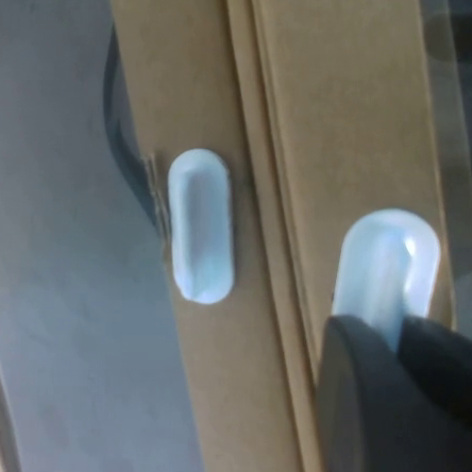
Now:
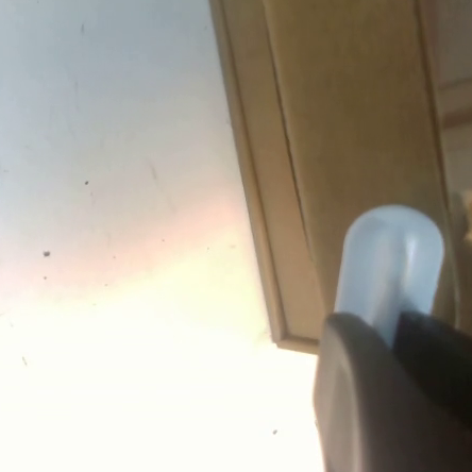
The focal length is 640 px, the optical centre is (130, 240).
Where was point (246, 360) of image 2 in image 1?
out of view
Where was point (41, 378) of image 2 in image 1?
out of view
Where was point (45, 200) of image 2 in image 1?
out of view
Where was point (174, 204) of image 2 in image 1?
out of view
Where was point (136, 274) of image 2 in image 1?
out of view
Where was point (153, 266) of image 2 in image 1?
out of view
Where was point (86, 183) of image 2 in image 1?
out of view
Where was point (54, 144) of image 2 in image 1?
out of view
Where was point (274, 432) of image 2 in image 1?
out of view
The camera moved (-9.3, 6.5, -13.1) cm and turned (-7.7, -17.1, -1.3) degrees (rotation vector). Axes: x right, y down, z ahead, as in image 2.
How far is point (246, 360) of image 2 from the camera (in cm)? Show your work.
Match in image 1: out of view, so can't triangulate
Depth by eye ≈ 36.7 cm
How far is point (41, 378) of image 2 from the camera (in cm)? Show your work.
Match in image 1: out of view, so can't triangulate
Depth by eye ≈ 27.3 cm
